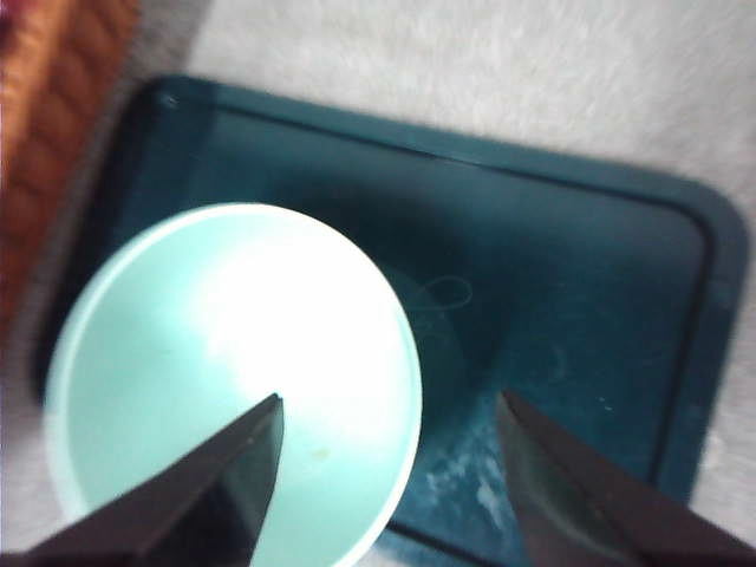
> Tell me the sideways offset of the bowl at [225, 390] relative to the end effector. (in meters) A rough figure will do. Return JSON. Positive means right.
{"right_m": -0.07}
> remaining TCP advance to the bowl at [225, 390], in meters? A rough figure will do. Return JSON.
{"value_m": 0.08}
